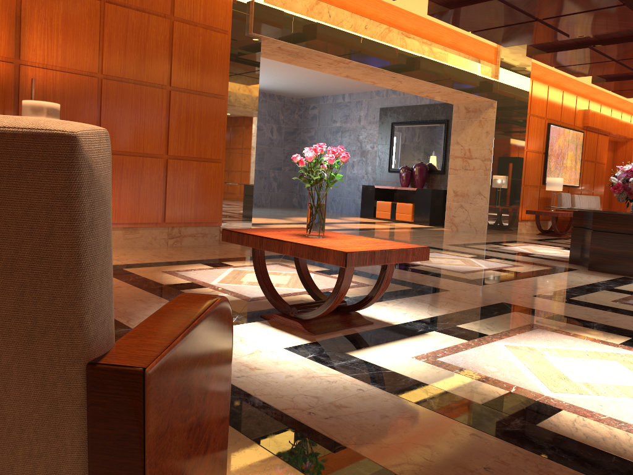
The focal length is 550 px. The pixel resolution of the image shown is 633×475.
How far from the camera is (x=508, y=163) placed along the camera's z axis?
11735 millimetres

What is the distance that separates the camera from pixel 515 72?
38.1ft

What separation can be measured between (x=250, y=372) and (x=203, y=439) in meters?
1.30

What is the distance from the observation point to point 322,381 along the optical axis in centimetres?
244

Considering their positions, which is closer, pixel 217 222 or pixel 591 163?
pixel 217 222

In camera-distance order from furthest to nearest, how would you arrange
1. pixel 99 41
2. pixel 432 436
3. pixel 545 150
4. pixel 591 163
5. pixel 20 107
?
pixel 591 163 → pixel 545 150 → pixel 99 41 → pixel 20 107 → pixel 432 436

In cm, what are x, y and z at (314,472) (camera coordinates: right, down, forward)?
(0, 79, 168)

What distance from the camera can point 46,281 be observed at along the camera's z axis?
2.86 feet

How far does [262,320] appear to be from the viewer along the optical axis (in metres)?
3.43

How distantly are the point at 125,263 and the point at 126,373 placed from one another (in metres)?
4.58

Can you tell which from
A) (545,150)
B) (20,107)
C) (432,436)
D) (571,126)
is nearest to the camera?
(432,436)

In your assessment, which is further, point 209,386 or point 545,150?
point 545,150

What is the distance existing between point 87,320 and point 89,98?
216 inches

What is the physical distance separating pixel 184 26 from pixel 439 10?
343cm

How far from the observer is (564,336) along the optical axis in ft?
11.4

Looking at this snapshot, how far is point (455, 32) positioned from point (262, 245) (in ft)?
27.0

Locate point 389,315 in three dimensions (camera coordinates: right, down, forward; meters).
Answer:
(0.50, 0.69, 3.75)

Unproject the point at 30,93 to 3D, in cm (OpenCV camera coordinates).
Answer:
(-282, -121, 540)

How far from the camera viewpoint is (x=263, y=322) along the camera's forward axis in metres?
3.38

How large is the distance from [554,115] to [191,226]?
9.95 metres

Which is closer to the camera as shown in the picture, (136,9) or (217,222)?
(136,9)

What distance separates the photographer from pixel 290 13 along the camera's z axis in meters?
7.43

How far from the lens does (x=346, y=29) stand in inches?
326
